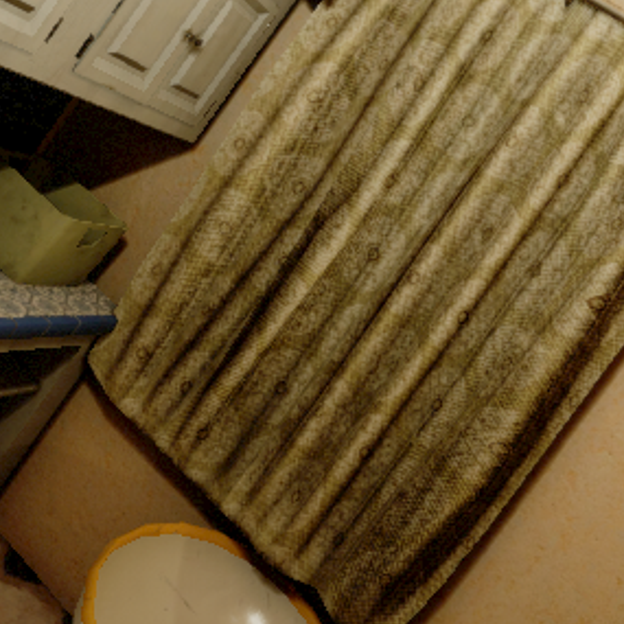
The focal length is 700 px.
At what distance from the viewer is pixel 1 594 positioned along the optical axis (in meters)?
2.32

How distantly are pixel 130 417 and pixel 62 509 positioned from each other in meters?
0.43

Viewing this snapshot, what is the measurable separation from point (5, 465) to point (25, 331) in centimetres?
66

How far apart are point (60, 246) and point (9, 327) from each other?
29 centimetres

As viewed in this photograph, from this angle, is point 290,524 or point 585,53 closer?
point 585,53

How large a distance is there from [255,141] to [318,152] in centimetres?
19

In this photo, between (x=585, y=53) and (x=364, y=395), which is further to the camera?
(x=364, y=395)

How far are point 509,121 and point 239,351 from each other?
974 millimetres

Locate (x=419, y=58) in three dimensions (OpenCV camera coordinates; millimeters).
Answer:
(294, -694, 1803)

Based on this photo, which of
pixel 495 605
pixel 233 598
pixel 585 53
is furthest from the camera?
pixel 233 598

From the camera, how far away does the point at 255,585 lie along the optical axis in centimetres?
212

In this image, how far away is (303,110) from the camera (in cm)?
198

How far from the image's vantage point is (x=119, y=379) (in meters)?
2.21

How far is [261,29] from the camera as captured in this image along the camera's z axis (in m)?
2.03

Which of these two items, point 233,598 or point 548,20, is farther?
point 233,598

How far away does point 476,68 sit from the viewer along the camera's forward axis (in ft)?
5.80

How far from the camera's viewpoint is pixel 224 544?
2.12m

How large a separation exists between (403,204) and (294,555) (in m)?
0.98

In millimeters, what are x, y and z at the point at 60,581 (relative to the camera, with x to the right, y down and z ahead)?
(-742, 790, 2416)

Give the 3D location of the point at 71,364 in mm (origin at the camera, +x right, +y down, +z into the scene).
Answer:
(-697, 133, 2248)

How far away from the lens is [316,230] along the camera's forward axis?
191 cm

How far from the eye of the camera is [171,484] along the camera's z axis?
2.27 m

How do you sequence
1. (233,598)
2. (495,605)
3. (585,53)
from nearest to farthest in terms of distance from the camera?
(585,53) < (495,605) < (233,598)
